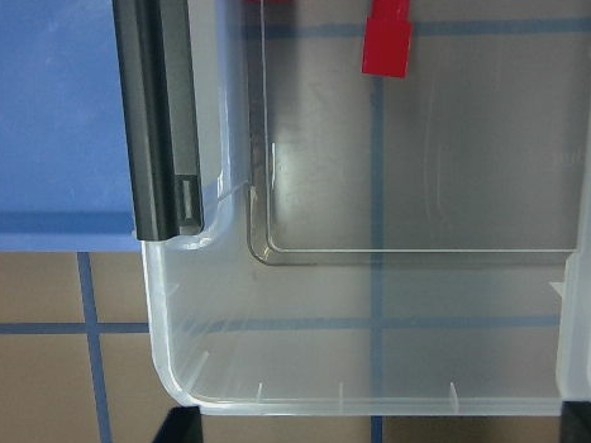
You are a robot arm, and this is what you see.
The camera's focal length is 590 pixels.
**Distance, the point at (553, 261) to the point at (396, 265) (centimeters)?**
I get 12.6 centimeters.

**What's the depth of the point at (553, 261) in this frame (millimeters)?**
Somewhere near 462 millimeters.

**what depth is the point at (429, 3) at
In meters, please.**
Maybe 0.418 meters.

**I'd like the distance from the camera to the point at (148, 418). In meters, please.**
I'd estimate 0.530 meters.

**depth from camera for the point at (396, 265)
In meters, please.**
Maybe 0.472 meters.

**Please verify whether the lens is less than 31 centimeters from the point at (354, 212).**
Nope

